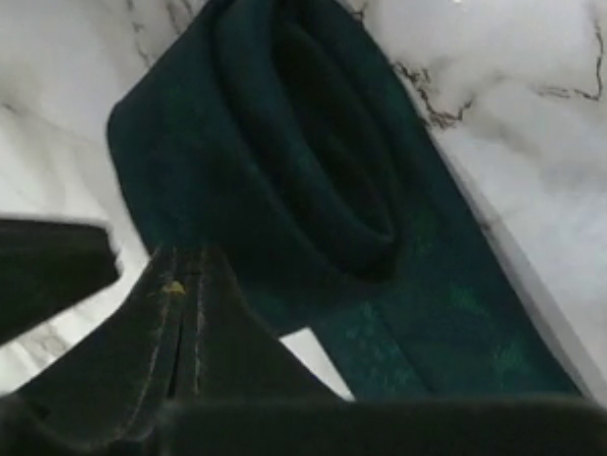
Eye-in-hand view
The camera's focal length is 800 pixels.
farther object (the point at (312,76) | the point at (76,163)): the point at (76,163)
farther object (the point at (98,428) | the point at (406,80)): the point at (406,80)
farther object (the point at (424,174) | the point at (280,218)): the point at (424,174)
depth of the point at (253,265): 6.0 in
spatial distance the point at (76,163) to the point at (280,218): 3.9 in
the point at (312,76) distance from the point at (253,265): 1.5 in
